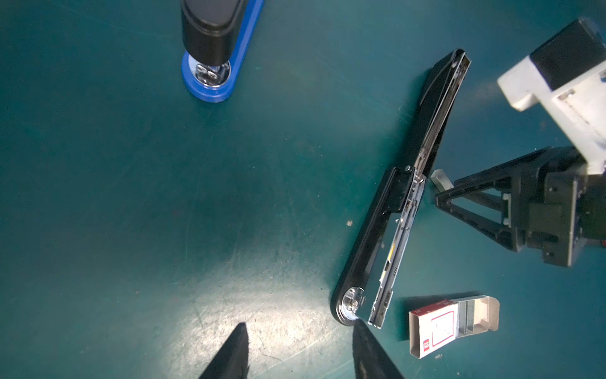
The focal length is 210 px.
Query: What direction should the gripper shift laterally to get farther from the white red-labelled box at (452, 324)?
Options: left | right
Result: left
Query: Is the gap between the gripper fingertips and the black stapler at (393, 210) larger than 10 centimeters, measured in a straight line?
Options: Yes | No
Result: Yes
Query: Please state whether the black stapler at (393, 210) is down or up from the white red-labelled box at (452, 324) in the image frame.
Options: down | up
Result: up
